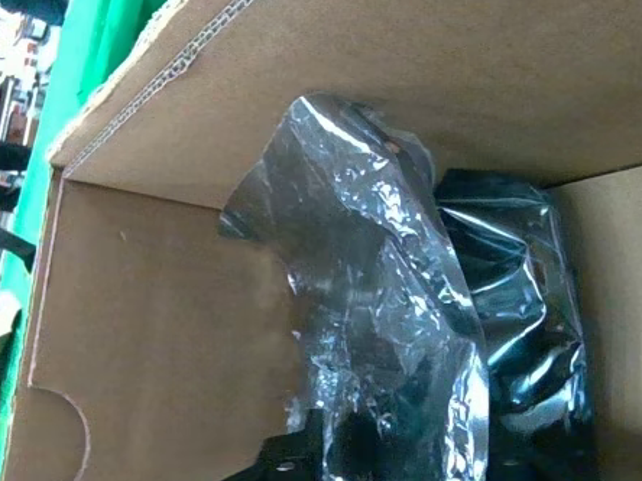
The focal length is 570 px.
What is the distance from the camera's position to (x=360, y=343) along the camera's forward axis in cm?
18.4

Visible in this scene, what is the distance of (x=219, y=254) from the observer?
0.900ft

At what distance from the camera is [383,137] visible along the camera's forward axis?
0.508 feet

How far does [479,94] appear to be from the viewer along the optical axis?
0.482ft

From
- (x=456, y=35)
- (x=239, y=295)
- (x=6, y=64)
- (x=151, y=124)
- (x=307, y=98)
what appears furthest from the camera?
(x=6, y=64)

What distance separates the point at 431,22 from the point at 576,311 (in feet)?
0.38

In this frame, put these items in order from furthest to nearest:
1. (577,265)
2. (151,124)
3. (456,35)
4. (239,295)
1. (239,295)
2. (577,265)
3. (151,124)
4. (456,35)

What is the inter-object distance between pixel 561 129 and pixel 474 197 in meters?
0.04

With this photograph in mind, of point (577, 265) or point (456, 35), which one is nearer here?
point (456, 35)

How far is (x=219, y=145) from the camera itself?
0.19m

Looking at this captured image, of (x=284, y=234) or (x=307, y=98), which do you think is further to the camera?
(x=284, y=234)

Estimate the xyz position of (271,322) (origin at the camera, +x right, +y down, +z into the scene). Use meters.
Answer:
(-0.024, 0.040, 0.285)

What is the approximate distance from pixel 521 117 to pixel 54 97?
1.31 meters

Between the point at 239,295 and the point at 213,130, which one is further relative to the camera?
the point at 239,295

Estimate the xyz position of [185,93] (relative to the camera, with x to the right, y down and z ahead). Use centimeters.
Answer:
(-3.7, -4.1, 15.7)

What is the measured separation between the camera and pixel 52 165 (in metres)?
0.24

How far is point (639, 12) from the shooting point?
0.354ft

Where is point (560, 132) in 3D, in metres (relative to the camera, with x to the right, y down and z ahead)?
(0.073, -0.033, 0.168)

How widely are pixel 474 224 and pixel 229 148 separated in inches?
3.49

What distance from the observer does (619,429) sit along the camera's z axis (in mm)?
187

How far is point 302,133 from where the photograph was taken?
166mm

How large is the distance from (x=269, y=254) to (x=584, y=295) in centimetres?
14.9

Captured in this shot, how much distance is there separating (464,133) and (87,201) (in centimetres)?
16.0
